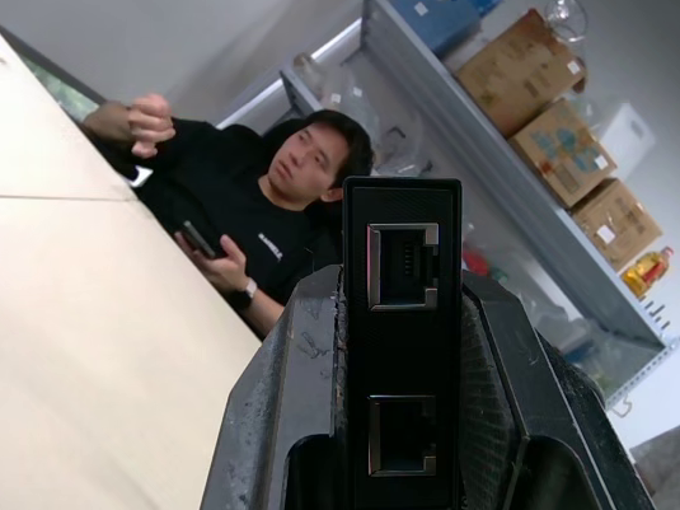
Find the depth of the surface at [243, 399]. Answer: 6.6 centimetres
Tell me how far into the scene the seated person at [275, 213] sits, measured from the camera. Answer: 108.8 centimetres
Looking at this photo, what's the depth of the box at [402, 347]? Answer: 8.3 centimetres
